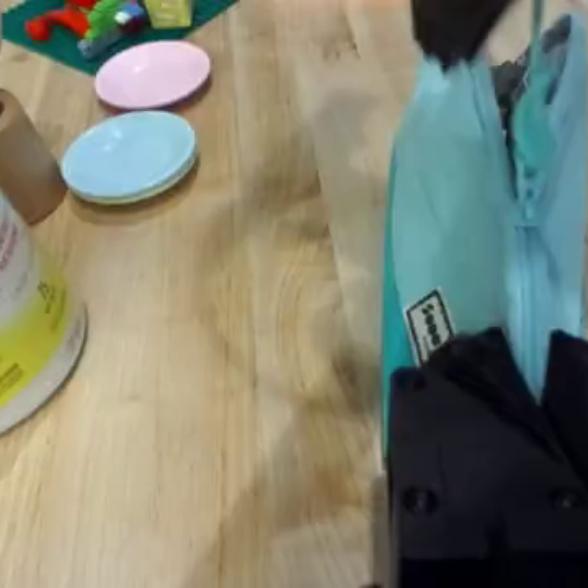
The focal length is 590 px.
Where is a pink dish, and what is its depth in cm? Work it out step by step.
Pixel: (152, 74)
Edge pixels: (96, 80), (211, 70)
Span in the image = sqrt((211 - 96)^2 + (80 - 70)^2) = 115 px
True span ≈ 8.0 cm
Distance from the camera = focal length * true span / span in the image = 590 * 8.0 / 115 = 41.0 cm
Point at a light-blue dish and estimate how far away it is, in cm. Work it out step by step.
Pixel: (131, 155)
Edge pixels: (62, 177), (195, 139)
Span in the image = sqrt((195 - 62)^2 + (177 - 139)^2) = 138 px
True span ≈ 7.8 cm
Distance from the camera = focal length * true span / span in the image = 590 * 7.8 / 138 = 33.3 cm
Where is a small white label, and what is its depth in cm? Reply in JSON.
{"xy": [432, 324], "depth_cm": 21.2}
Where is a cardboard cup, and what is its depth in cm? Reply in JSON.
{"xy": [5, 144], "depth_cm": 31.1}
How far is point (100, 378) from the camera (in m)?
0.278
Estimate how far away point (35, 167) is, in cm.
33.2
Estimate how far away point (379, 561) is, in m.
0.223
